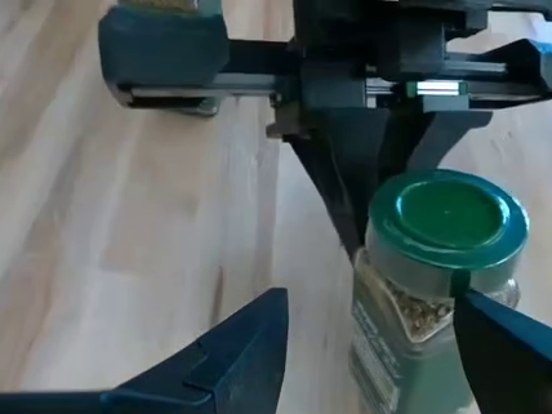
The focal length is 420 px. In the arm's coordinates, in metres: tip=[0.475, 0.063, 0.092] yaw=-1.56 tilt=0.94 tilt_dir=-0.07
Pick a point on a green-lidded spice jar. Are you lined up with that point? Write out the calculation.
Green-lidded spice jar: at (431, 316)
Where the gripper would land if it went straight down: (331, 392)
Offset right in the image ≈ 0.018 m
Offset up in the image ≈ 0.002 m
Image right, in the arm's axes = (cos(yaw), sin(yaw)) = (cos(-1.56), sin(-1.56)) = (0.011, -1.000)
Image up, in the arm's axes = (-sin(yaw), cos(yaw)) = (1.000, 0.011)
Move = offset right · image right + offset up · image up = 0.018 · (0.011, -1.000) + 0.002 · (1.000, 0.011) = (0.002, -0.018) m
Goal = tip + move = (0.475, 0.063) + (0.002, -0.018) = (0.477, 0.045) m
Length of the move = √(0.002² + (-0.018)²) = 0.018 m
Lined up (within 0.02 m)? 0.018 < 0.02, so yes
